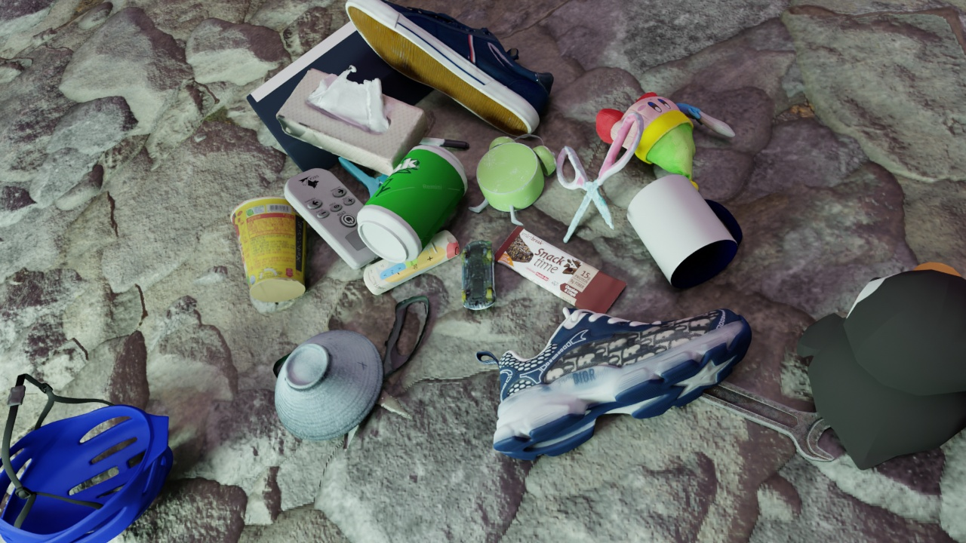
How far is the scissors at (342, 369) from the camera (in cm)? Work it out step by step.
Opposite edges: (274, 395), (424, 335)
Real size parallel to the image plane ≈ 19.2 cm
Apparent size = √((424 − 274)² + (395 − 335)²) = 162 px
Focal length ≈ 690 px
Distance = focal length × real size / apparent size = 690 × 19.2 / 162 = 81.8 cm
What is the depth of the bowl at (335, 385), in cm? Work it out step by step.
Opposite edges: (329, 330), (329, 439)
Real size parallel to the image plane ≈ 12.3 cm
Apparent size = 439 − 330 = 109 px
Distance = focal length × real size / apparent size = 690 × 12.3 / 109 = 77.9 cm
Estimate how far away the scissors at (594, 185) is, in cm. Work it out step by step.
Opposite edges: (639, 113), (564, 242)
Real size parallel to the image plane ≈ 17.4 cm
Apparent size = √((639 − 564)² + (242 − 113)²) = 149 px
Distance = focal length × real size / apparent size = 690 × 17.4 / 149 = 80.6 cm
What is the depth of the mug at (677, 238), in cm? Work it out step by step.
Opposite edges: (655, 179), (717, 274)
Real size parallel to the image plane ≈ 12.3 cm
Apparent size = √((717 − 655)² + (274 − 179)²) = 113 px
Distance = focal length × real size / apparent size = 690 × 12.3 / 113 = 75.1 cm
